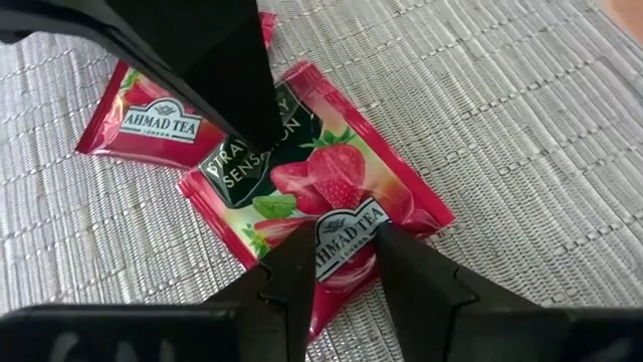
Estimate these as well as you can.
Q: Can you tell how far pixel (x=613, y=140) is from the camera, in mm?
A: Roughly 112 mm
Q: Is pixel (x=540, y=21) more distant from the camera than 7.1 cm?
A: Yes
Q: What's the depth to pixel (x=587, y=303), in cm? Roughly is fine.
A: Roughly 10 cm
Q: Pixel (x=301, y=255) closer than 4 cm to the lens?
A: No
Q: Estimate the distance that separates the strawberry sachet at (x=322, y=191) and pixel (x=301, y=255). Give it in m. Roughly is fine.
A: Roughly 0.03 m
